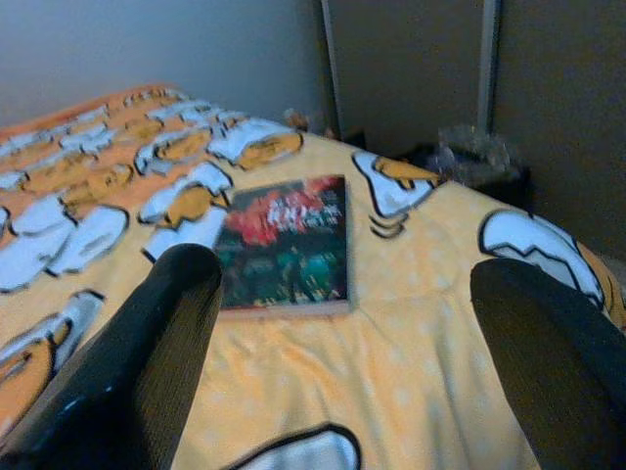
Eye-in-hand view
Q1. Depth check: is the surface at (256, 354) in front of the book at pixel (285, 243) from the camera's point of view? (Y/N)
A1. Y

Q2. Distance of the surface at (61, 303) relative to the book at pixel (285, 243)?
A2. Approximately 226 mm.

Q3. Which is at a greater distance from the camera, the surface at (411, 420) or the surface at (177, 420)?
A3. I think the surface at (411, 420).

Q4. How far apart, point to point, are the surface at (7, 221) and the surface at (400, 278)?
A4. Close to 586 mm.

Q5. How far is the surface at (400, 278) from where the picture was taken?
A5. Approximately 345 mm.

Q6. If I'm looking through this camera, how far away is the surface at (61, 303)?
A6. About 385 mm from the camera.

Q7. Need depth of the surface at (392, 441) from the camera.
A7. Estimated at 257 mm.

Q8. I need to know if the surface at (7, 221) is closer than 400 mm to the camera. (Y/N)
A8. N

